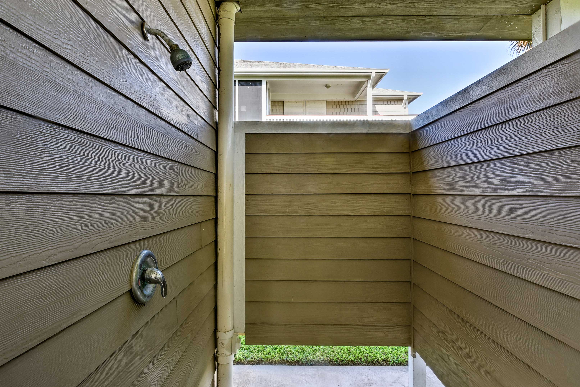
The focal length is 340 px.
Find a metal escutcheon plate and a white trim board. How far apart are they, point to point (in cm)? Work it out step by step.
Metal escutcheon plate: pixel (140, 277), depth ~ 116.2 cm
White trim board: pixel (324, 126), depth ~ 222.2 cm
Difference across the image ~ 102.1 cm
Depth difference = 222.2 - 116.2 = 106.0 cm
Distance = sqrt(difference across the image**2 + depth difference**2) = sqrt(102.1**2 + 106.0**2) = 147.2 cm
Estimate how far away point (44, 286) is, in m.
0.858
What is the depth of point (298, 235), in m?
2.255
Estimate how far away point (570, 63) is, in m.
1.189
